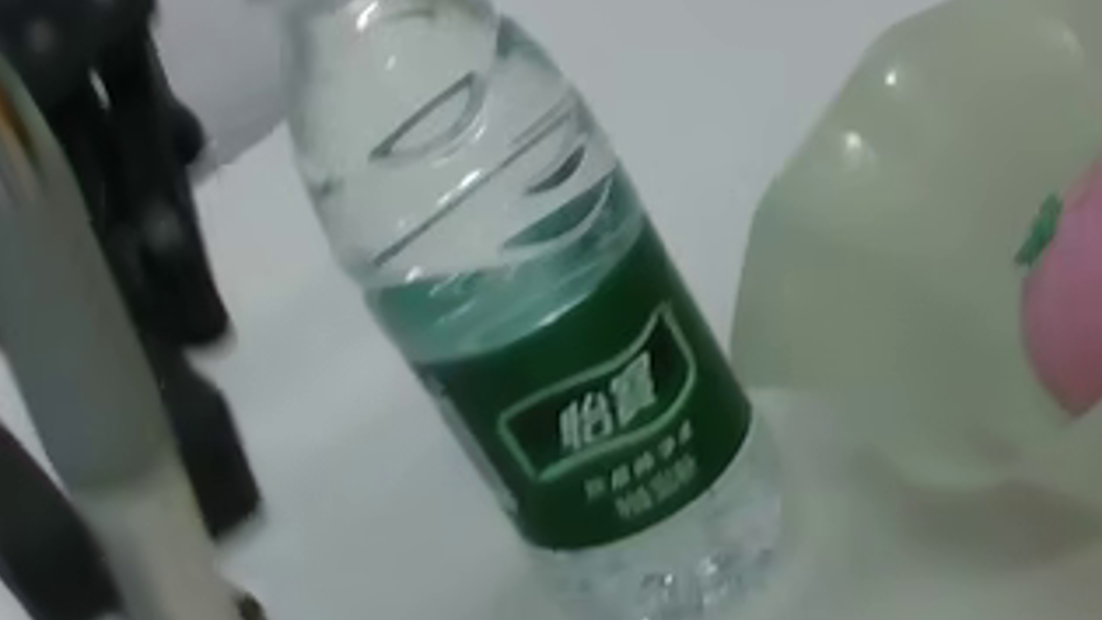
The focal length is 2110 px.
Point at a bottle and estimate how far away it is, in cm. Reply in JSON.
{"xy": [488, 218], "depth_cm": 40.5}
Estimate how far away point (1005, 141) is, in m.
0.487
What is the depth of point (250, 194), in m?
0.799
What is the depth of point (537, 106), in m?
0.406
